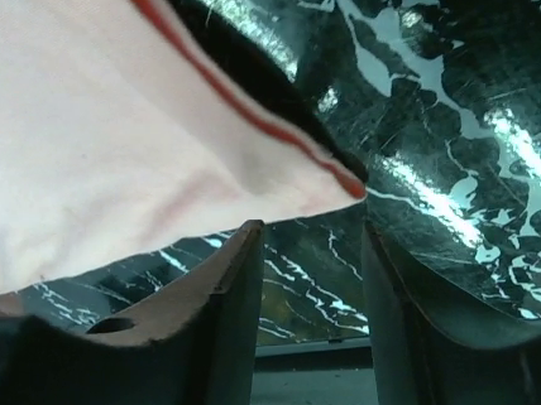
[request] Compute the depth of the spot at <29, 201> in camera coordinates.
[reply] 23.7 centimetres
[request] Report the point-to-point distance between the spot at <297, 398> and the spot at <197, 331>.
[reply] 36.6 centimetres
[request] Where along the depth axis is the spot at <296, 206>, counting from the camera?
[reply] 17.0 centimetres
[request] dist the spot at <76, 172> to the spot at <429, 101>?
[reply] 14.2 centimetres
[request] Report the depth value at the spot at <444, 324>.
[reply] 7.5 centimetres
